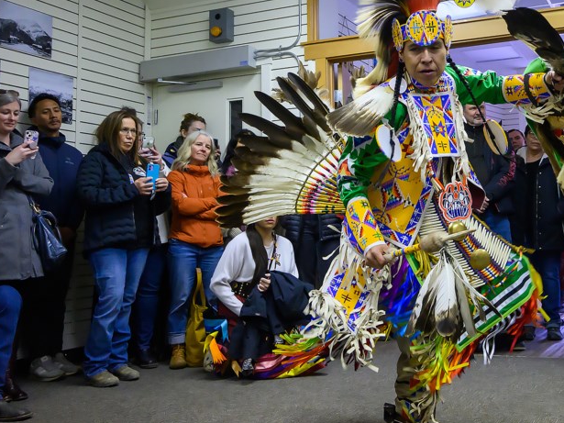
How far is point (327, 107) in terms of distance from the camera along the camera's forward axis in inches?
97.2

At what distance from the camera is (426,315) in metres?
2.03

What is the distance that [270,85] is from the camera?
16.8 feet

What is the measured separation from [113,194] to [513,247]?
234 centimetres

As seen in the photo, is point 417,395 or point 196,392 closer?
point 417,395

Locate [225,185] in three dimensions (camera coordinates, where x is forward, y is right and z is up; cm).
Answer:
(253, -21, 10)

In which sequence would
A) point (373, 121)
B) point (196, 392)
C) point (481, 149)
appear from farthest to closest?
point (481, 149), point (196, 392), point (373, 121)

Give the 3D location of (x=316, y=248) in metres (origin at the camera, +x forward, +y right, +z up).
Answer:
(4.85, 0.25, -0.26)

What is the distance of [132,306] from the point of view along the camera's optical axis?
14.1 ft

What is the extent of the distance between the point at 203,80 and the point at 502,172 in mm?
2436

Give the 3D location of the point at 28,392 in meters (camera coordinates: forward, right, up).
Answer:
(3.57, -1.32, -0.94)

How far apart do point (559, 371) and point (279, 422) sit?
182cm

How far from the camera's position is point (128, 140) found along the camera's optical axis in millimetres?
4030

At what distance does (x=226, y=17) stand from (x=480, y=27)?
1954 mm

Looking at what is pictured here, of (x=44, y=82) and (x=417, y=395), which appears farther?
(x=44, y=82)

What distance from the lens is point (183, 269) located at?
422 cm

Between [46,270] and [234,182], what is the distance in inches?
59.0

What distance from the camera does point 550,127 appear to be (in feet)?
6.98

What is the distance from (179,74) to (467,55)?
4.31 metres

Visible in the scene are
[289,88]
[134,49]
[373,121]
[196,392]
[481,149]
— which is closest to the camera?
[373,121]

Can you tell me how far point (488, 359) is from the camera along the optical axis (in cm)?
216

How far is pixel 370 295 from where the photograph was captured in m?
2.21
